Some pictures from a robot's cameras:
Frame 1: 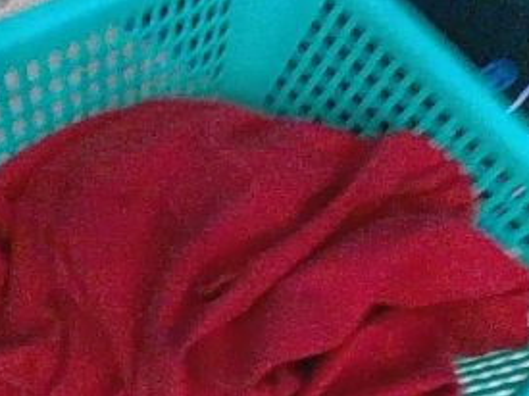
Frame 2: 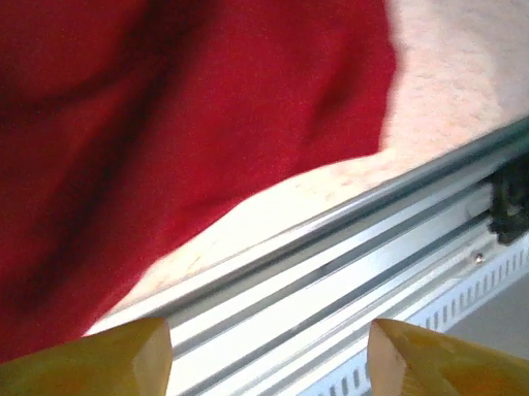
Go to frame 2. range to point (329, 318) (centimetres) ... 25.8
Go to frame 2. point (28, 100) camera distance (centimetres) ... 14.4
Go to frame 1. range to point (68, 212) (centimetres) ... 30.3
